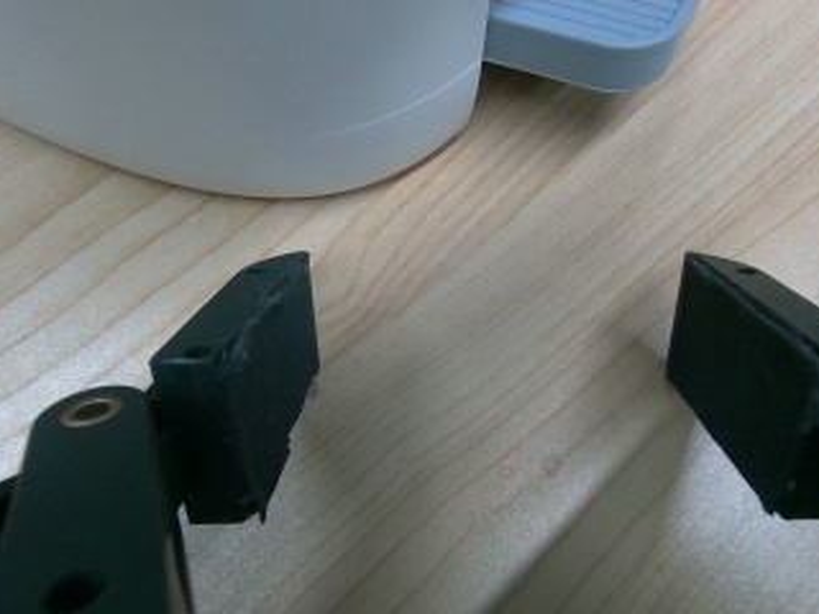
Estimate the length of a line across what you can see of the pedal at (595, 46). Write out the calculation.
True span ≈ 3.6 cm
Opposite edges: (487, 46), (676, 46)
Apparent span = 676 - 487 = 189 px
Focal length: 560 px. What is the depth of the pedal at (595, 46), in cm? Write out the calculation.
Distance = focal length × true span / apparent span = 560 × 3.6 / 189 = 10.7 cm
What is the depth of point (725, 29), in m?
0.15
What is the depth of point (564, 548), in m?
0.09
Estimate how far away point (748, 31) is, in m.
0.15
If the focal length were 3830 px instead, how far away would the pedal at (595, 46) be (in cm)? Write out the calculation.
Distance = focal length × true span / apparent span = 3830 × 3.6 / 189 = 73.0 cm
